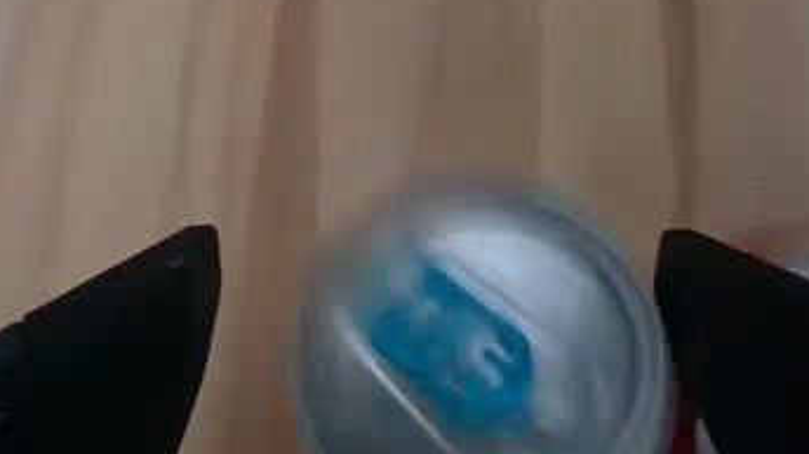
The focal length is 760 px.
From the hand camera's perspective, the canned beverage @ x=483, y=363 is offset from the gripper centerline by 0.6 centimeters down.
